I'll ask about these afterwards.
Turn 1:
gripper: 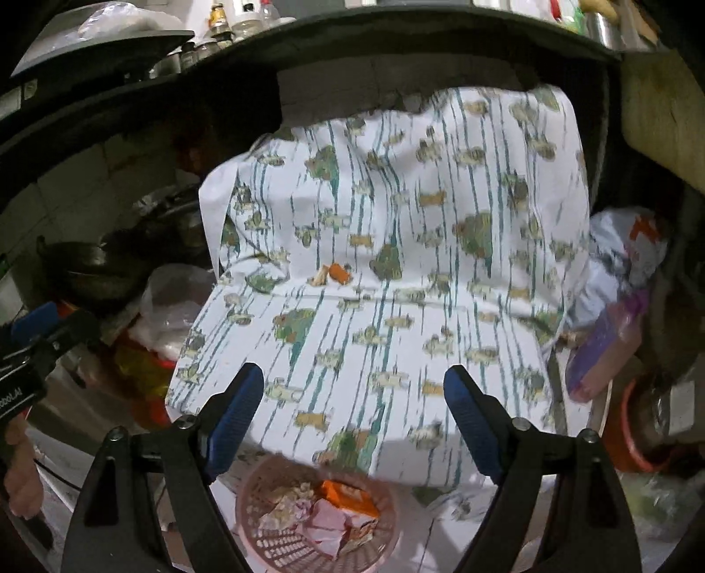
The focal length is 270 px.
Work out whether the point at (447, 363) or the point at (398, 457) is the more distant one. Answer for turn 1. The point at (447, 363)
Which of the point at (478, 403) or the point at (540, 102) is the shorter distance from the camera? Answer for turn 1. The point at (478, 403)
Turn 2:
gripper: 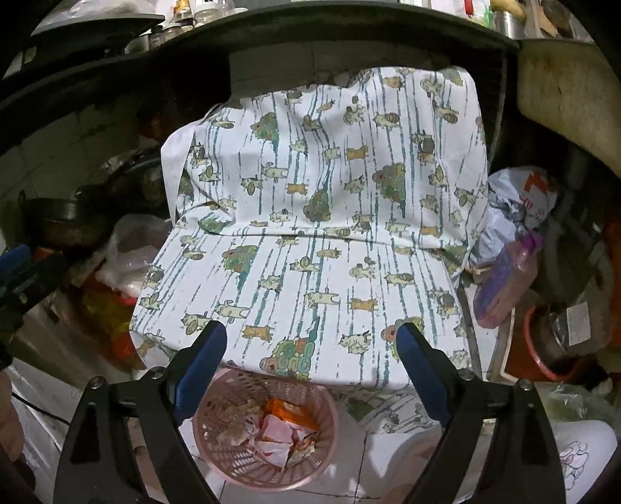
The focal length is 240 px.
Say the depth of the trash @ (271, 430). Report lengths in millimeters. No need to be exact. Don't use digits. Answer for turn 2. Three hundred fifty-eight millimetres
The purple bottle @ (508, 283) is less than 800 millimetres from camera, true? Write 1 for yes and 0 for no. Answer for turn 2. 1
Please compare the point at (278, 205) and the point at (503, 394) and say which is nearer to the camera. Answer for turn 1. The point at (503, 394)
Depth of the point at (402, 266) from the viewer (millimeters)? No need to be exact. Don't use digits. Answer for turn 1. Four hundred forty-seven millimetres
